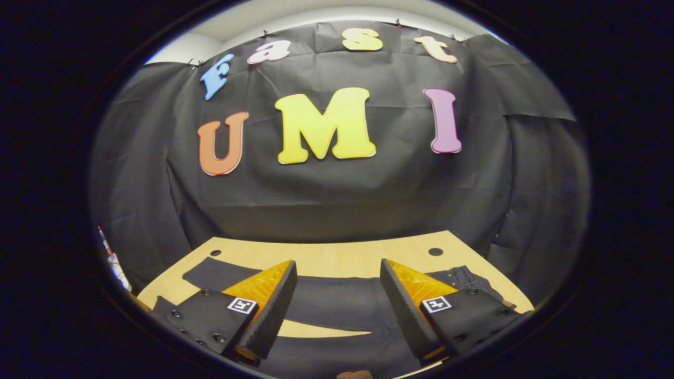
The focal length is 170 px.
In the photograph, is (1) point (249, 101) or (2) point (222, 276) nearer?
(2) point (222, 276)

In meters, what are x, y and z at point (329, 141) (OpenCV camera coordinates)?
(-0.031, -0.226, 0.625)

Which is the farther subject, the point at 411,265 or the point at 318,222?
the point at 318,222

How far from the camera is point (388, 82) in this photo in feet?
1.88

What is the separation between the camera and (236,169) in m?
0.65

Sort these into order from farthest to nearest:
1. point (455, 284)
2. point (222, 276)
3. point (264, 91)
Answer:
point (264, 91) → point (222, 276) → point (455, 284)

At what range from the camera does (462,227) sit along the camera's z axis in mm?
665

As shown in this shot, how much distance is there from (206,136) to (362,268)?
3.179 feet

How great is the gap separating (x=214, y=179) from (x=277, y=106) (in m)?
0.49

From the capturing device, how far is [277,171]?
641 millimetres

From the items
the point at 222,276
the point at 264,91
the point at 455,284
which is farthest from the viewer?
the point at 264,91

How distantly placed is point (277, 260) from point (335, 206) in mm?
340

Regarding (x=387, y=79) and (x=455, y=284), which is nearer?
(x=455, y=284)

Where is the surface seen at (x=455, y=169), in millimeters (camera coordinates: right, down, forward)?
(532, -121, 620)

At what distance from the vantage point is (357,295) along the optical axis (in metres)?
0.37

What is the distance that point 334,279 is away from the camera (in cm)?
45.3

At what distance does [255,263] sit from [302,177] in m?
0.43

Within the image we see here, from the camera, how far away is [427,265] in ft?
1.48

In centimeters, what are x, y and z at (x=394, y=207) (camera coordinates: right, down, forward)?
(23.2, 6.5, 66.2)

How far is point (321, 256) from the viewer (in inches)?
23.83

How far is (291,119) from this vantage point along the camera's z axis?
2.002ft

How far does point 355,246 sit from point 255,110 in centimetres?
78.5

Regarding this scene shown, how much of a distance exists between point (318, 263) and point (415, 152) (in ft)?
1.98
